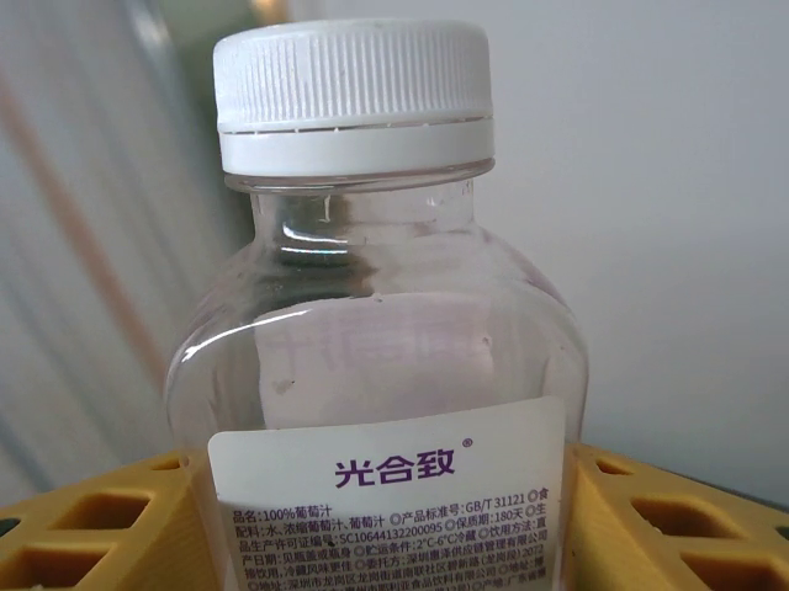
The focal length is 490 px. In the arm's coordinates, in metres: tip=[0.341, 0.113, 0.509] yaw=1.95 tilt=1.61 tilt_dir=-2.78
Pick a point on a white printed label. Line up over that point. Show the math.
White printed label: pixel (387, 499)
Spot straight below the gripper: (395, 467)
Error right in the picture: about 0.002 m
Error up in the picture: about -0.021 m
Picture right, in the arm's axes = (cos(yaw), sin(yaw)) = (cos(1.95), sin(1.95)) = (-0.370, 0.929)
Picture up, in the arm's axes = (-sin(yaw), cos(yaw)) = (-0.929, -0.370)
Move = error right * picture right + error up * picture up = 0.002 * (-0.370, 0.929) + (-0.021) * (-0.929, -0.370) = (0.019, 0.010) m
Target = tip + move = (0.341, 0.113) + (0.019, 0.010) = (0.360, 0.123) m
Length of the move = sqrt(0.019^2 + 0.010^2) = 0.021 m
Lined up before moving (within 0.02 m)? 0.021 >= 0.02, so no
